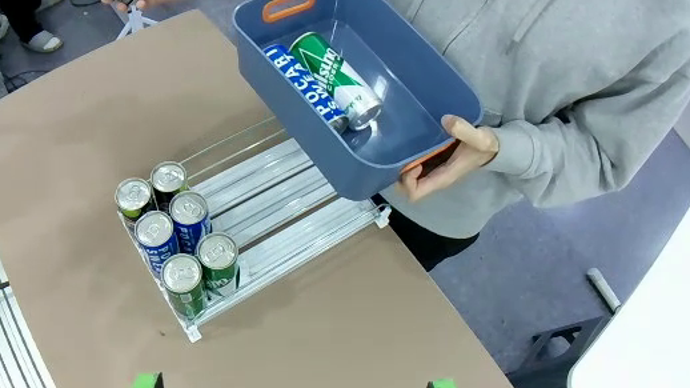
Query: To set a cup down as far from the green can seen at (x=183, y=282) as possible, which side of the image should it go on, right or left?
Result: right
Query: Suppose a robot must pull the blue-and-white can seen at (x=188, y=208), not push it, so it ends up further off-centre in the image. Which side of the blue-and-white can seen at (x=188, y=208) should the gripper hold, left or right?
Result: left
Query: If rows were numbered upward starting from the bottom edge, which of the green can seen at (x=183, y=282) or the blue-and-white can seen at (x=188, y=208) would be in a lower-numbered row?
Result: the green can
